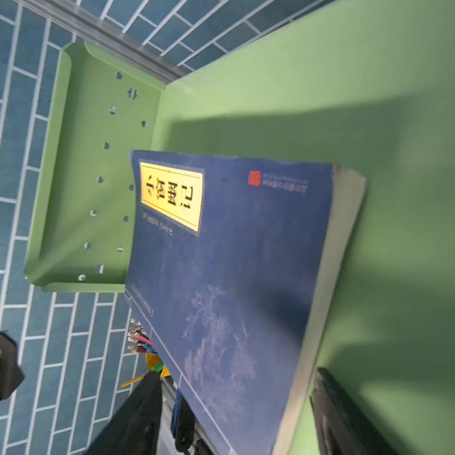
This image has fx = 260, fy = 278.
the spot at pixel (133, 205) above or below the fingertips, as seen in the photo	above
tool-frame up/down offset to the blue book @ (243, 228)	3.8 cm up
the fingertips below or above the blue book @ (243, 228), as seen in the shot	below
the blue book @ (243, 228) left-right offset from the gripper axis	0.6 cm right
